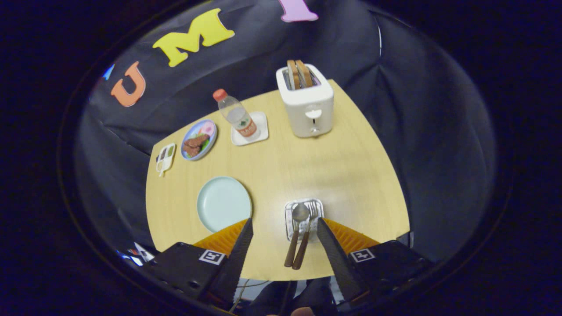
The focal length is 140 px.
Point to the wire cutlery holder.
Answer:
[290,221]

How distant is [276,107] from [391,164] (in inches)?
18.03

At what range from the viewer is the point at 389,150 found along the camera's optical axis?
64.8 centimetres

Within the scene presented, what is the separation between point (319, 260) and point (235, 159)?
16.73 inches

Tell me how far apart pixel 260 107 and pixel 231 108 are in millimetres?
244

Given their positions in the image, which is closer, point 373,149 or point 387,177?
point 387,177

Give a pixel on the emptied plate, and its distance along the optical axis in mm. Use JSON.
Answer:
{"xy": [224, 203], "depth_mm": 377}

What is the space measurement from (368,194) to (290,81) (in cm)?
39.9

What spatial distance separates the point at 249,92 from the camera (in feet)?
2.009

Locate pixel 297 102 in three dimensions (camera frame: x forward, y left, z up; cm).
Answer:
(27.5, -2.6, 14.1)

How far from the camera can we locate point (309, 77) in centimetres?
28.0

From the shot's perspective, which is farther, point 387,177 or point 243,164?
point 243,164

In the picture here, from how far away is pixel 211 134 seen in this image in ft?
1.649

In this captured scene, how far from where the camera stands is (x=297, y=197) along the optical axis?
35.3 centimetres

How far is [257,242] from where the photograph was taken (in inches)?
12.41

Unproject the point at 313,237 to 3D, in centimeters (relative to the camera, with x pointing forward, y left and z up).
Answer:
(28.5, -6.7, -20.9)

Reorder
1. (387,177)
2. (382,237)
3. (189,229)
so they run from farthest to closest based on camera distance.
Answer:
(189,229) → (387,177) → (382,237)

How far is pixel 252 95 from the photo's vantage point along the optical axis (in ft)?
2.097

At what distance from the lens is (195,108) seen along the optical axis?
60.5 centimetres
